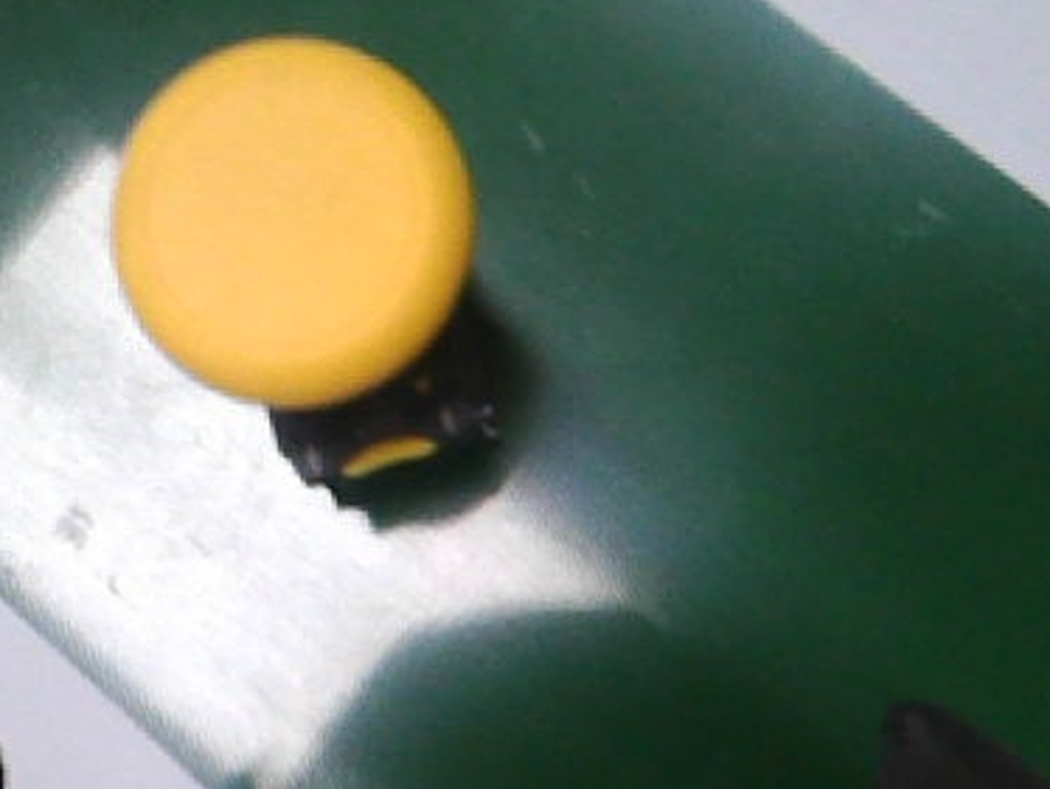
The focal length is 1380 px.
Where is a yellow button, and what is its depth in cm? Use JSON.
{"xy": [298, 203], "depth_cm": 14.6}
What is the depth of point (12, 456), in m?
0.215
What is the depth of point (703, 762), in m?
0.201
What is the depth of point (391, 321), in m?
0.144
